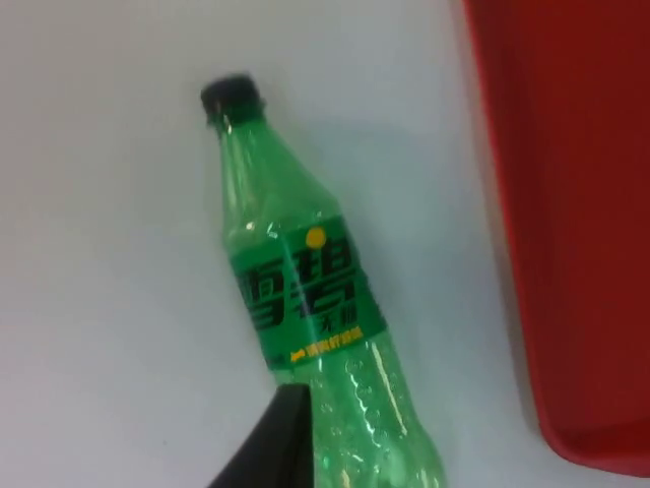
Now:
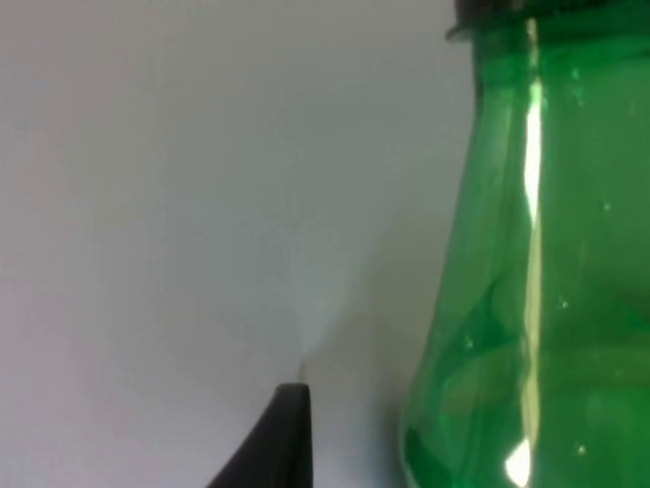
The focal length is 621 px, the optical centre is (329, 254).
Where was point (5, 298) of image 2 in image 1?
[67, 243]
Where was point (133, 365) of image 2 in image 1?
[121, 261]
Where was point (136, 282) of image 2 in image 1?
[118, 228]
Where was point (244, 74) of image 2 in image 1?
[146, 147]
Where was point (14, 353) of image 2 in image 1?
[73, 264]
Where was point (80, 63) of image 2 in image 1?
[86, 153]
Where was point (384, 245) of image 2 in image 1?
[210, 198]
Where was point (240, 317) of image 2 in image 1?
[160, 235]
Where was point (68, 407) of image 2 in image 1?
[98, 282]
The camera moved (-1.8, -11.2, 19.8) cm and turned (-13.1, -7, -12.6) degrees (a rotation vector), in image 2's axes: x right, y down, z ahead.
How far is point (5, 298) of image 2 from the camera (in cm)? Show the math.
In image 1: (67, 243)
Lens distortion: small
Corrected for the turn = (67, 243) rotated by (13.1, 7, 12.6) degrees = (168, 53)
Disparity in y = 53 − 298 = -245 px
Pixels from centre = 53 − 254 = -201 px
Depth = (focal length × move down − pixels from centre × move ahead) / disparity = (621 × (-11.2) − (-201) × 19.8) / (-245) = (-6955.2 − (-3979.8)) / (-245) = -2975.4 / (-245) = 12.1 cm
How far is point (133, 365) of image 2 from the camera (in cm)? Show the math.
In image 1: (121, 261)
Lens distortion: small
Corrected for the turn = (121, 261) rotated by (13.1, 7, 12.6) degrees = (216, 82)
Disparity in y = 82 − 365 = -283 px
Pixels from centre = 82 − 254 = -172 px
Depth = (focal length × move down − pixels from centre × move ahead) / disparity = (621 × (-11.2) − (-172) × 19.8) / (-283) = (-6955.2 − (-3405.6)) / (-283) = -3549.6 / (-283) = 12.5 cm
